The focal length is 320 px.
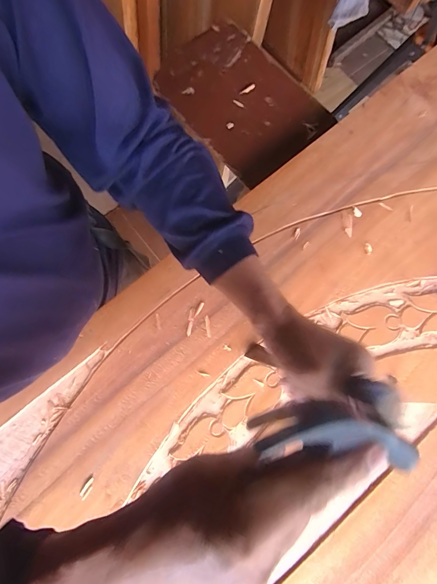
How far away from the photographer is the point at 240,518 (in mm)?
177

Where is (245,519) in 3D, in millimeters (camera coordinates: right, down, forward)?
(15, 130, 176)

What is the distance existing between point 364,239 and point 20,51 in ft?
1.423

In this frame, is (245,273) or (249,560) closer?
(249,560)

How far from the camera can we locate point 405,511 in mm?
386

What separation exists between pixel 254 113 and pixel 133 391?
484mm

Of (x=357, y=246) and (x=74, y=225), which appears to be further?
(x=357, y=246)

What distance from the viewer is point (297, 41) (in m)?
1.375

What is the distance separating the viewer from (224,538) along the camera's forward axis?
0.173 meters

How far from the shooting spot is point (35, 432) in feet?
1.318

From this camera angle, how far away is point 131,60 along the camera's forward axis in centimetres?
29.2

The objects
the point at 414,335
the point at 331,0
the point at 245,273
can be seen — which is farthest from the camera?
the point at 331,0

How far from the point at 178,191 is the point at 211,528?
0.906 feet

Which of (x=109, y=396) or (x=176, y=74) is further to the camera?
(x=176, y=74)

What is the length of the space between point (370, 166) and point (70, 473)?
60.1 cm

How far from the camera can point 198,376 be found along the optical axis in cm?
42.2

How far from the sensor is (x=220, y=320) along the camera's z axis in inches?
17.25

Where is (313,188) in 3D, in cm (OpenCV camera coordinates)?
(14.2, -15.4, 48.8)

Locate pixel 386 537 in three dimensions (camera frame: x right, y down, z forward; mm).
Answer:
(207, 303, 379)

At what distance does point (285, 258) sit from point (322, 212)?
0.091m

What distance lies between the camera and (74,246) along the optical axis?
1.169 feet

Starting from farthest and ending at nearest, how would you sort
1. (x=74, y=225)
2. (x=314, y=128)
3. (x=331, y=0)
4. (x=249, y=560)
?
(x=331, y=0) → (x=314, y=128) → (x=74, y=225) → (x=249, y=560)

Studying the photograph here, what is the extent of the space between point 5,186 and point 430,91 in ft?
2.035
